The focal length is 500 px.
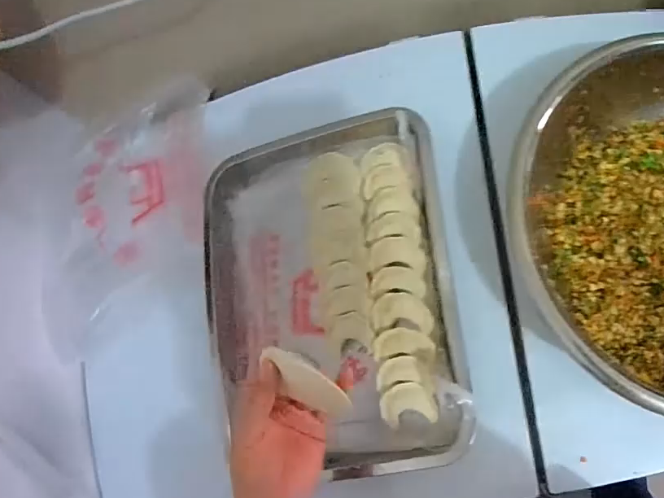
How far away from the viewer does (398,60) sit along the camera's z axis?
0.578m

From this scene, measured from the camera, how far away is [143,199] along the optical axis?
62.2cm

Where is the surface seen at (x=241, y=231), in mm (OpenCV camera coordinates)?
(-106, -21, 574)

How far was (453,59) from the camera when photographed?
0.553 meters

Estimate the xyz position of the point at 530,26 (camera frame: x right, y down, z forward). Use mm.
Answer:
(208, -269, 515)

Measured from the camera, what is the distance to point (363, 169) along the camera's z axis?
1.742 ft

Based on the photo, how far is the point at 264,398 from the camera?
1.051ft

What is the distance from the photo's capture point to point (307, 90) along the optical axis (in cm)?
60.8

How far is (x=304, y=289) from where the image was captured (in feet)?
1.758

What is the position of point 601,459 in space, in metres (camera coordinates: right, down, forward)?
(0.241, 0.196, 0.383)

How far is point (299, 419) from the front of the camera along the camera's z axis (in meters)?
0.353

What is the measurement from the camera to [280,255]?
0.556 meters
